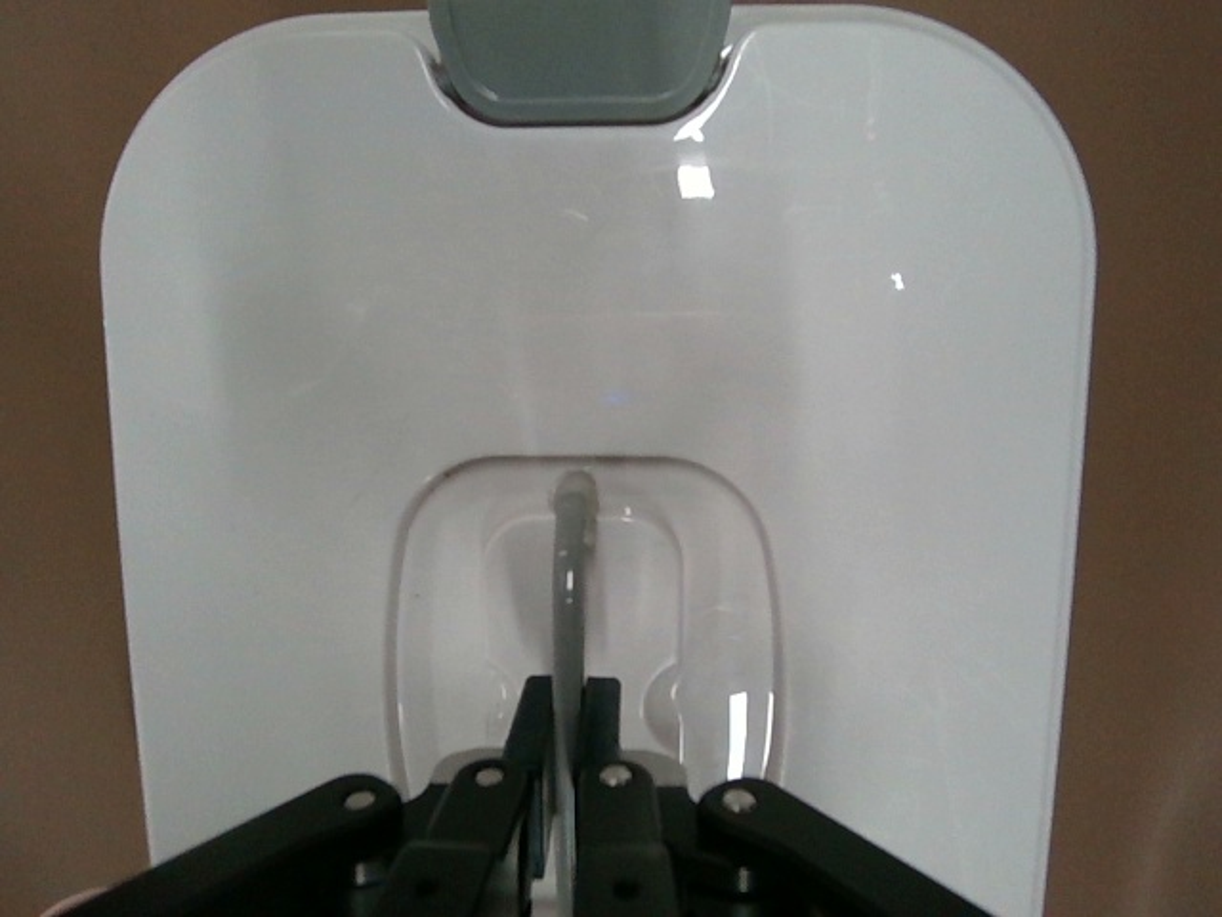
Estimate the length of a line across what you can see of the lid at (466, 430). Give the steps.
Actual span: about 22.4 cm
Edge pixels: (112, 407), (1081, 471)
Span in the image = sqrt((1081 - 112)^2 + (471 - 407)^2) = 971 px
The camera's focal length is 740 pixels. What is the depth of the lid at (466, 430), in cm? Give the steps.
Distance = focal length * actual span / span in the image = 740 * 22.4 / 971 = 17.1 cm
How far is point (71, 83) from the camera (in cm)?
37.0
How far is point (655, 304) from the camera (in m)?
0.16
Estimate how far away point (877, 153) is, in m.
0.16
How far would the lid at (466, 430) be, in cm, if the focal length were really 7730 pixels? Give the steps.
Distance = focal length * actual span / span in the image = 7730 * 22.4 / 971 = 178.3 cm
